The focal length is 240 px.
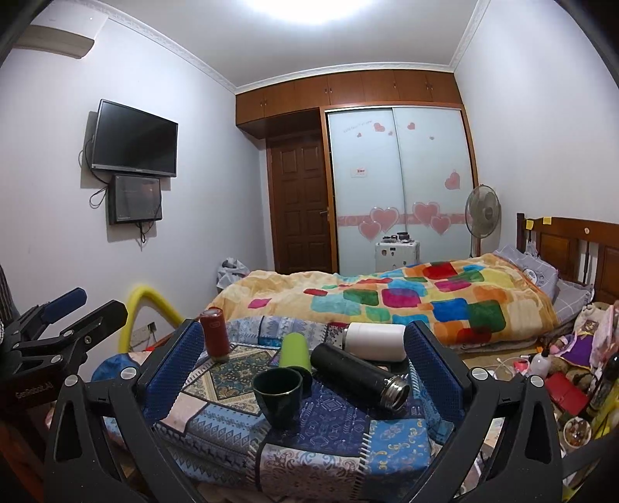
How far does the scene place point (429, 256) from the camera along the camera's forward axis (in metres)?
2.145

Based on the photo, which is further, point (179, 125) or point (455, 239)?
point (455, 239)

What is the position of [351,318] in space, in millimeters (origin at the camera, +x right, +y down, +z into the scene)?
(164, 211, 787)

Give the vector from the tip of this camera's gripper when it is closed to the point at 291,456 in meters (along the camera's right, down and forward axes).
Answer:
(-0.017, 0.239, 0.114)

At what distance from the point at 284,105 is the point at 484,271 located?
8.046 feet

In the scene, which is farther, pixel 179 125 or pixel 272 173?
pixel 272 173

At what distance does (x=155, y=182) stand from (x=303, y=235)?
206.2cm

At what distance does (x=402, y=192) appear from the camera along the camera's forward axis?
84.28 inches

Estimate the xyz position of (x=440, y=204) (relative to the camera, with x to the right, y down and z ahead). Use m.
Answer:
(1.354, -0.516, 2.034)

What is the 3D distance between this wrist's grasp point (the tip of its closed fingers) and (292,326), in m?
0.673

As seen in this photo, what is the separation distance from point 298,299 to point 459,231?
197.6cm

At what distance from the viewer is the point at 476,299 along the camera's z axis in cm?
76.7

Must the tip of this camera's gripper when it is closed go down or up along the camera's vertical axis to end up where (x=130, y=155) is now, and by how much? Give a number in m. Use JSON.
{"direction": "up", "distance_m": 0.657}

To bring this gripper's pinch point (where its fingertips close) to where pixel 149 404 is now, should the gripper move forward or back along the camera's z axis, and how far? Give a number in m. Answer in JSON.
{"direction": "back", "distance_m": 0.068}

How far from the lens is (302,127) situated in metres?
2.747

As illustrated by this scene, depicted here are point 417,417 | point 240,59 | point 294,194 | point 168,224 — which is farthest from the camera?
point 294,194

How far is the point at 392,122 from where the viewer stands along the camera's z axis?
203.1 cm

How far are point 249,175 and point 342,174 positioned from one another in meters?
1.217

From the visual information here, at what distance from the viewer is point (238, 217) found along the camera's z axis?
2596mm

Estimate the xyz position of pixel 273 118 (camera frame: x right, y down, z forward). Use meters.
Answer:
(-0.337, -1.572, 2.392)

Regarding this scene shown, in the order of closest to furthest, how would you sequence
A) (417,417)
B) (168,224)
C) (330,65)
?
(417,417)
(168,224)
(330,65)

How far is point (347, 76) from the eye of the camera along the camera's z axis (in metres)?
2.019

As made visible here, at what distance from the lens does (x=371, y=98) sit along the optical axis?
6.596 feet

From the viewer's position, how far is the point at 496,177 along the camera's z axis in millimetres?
1471

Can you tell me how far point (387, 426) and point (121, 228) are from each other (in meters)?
1.568

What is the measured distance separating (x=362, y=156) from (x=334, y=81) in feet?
3.084

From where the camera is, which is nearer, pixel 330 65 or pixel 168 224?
pixel 168 224
